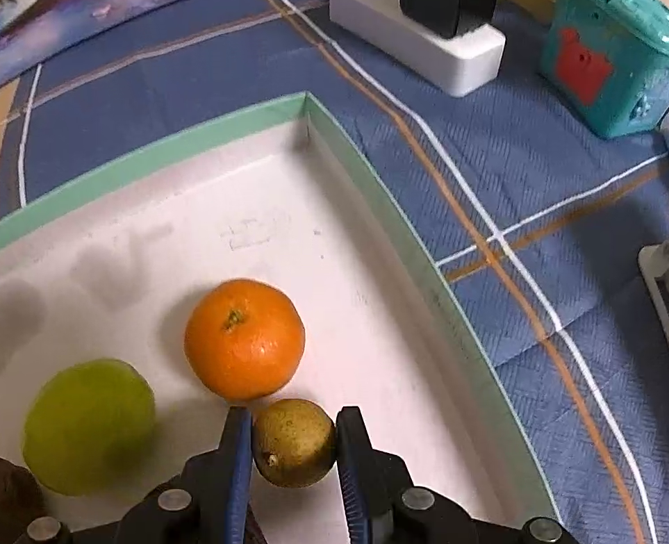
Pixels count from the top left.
The photo places point [406, 11] at a depth of 20.8 cm.
The camera sees point [140, 449] at a depth of 11.5 cm.
Looking through the camera, the power strip at [419, 30] is about 20.9 cm away.
Of point [354, 64] and point [502, 511], the one sitting further away is point [354, 64].
The scene depth at point [87, 153] is 19.6 cm.
